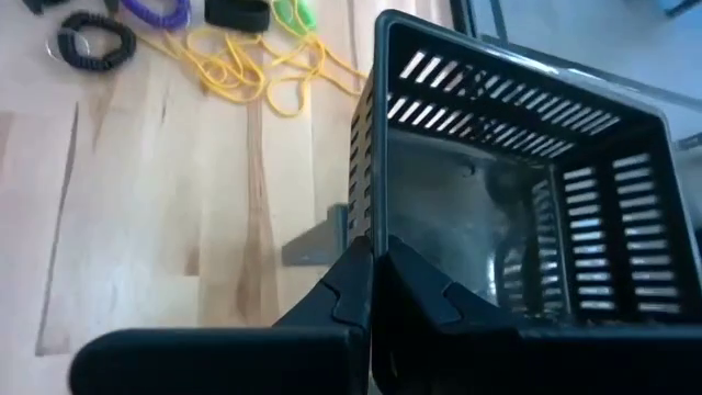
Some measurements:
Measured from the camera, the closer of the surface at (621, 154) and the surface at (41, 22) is the surface at (621, 154).
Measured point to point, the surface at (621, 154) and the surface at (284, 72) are 0.265 meters apart.
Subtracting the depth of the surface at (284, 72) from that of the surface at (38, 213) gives -0.098 meters.
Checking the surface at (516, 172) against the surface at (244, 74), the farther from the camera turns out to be the surface at (244, 74).
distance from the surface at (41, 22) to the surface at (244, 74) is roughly 0.146 meters
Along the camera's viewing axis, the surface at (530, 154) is 0.202 meters out.
